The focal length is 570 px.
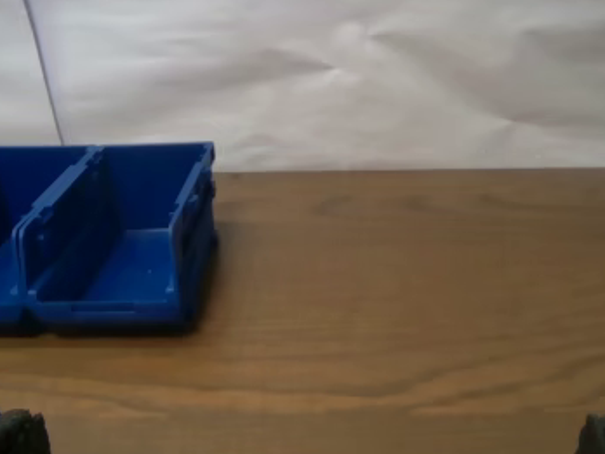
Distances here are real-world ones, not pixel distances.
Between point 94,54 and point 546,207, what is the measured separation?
456 mm

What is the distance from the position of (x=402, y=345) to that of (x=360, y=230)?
0.153 meters

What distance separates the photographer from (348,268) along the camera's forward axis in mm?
449

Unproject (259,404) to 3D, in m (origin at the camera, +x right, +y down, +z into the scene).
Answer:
(-0.025, 0.103, 0.328)

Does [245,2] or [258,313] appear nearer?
[258,313]

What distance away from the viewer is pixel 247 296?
421 mm

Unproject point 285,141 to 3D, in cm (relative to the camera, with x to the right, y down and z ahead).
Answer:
(-1.7, -8.8, 59.7)

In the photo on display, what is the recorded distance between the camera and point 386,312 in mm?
398

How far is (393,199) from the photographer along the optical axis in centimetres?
55.3

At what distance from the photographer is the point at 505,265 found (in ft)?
1.464

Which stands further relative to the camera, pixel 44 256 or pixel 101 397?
pixel 44 256

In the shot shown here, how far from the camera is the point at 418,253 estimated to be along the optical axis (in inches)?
18.35

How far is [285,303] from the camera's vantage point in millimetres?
413

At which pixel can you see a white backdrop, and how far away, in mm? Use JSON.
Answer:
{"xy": [426, 46], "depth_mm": 545}

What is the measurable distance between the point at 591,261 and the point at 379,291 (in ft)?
0.577

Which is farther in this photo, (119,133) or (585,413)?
(119,133)

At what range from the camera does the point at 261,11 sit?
0.535 metres

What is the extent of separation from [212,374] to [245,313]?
6.1 cm
